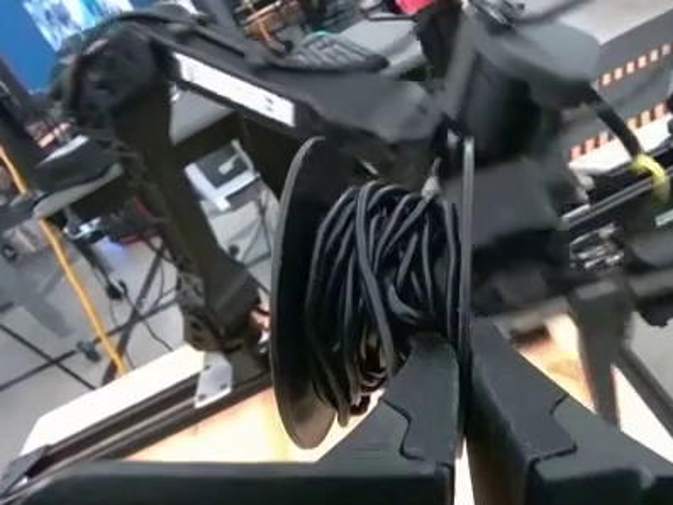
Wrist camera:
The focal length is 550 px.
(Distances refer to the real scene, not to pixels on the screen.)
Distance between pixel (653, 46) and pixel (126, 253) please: 318.1 centimetres
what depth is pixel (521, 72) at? 26.0 centimetres
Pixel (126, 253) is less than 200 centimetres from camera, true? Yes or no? no
